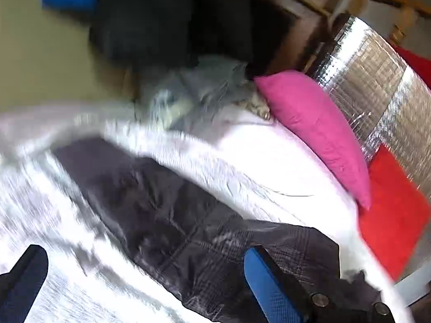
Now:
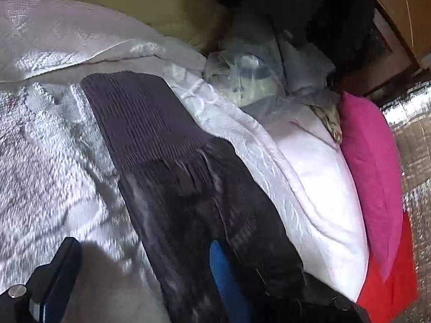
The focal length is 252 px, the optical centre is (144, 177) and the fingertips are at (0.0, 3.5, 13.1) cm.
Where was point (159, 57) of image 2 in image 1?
[94, 122]
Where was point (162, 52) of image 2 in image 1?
[95, 118]
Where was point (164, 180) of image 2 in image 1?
[102, 181]
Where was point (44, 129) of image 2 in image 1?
[38, 180]
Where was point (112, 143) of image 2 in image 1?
[74, 177]
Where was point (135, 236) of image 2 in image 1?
[96, 216]
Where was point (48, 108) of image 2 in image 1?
[37, 169]
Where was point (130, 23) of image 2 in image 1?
[69, 107]
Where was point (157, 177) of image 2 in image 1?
[98, 182]
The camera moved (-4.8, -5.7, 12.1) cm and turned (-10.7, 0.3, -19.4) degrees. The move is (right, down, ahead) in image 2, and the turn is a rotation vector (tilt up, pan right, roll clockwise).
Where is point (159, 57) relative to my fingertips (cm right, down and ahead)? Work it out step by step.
In image 1: (94, 122)
Lens distortion: too large to triangulate
Depth by eye: about 22.5 cm
Right of the camera: about 1.4 cm
Down from the camera: about -11.7 cm
Offset = (right, down, depth) - fingertips = (1.4, -11.7, 22.5) - (0.0, 3.5, 13.1) = (1.4, -15.2, 9.4) cm
Is that point where the fingertips would close? no
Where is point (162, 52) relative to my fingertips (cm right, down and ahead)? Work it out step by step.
In image 1: (95, 118)
Lens distortion: large, but it mostly cancels out here
With the camera's turn undone = (95, 118) rotated by (10.7, -0.3, 19.4) degrees = (122, 52)
Parallax in x = 122 - 162 = -40 px
Pixels from centre = 122 - 144 = -22 px
Depth = (focal length * move right - pixels from centre * move ahead) / parallax = (252 * (-4.8) - (-22) * 12.1) / (-40) = (-1209.6 - (-266.2)) / (-40) = -943.4 / (-40) = 23.6 cm
Right of the camera: about 1.9 cm
Down from the camera: about -12.9 cm
Offset = (right, down, depth) - fingertips = (1.9, -12.9, 23.6) - (0.0, 3.5, 13.1) = (1.9, -16.4, 10.5) cm
Is that point where the fingertips would close? no
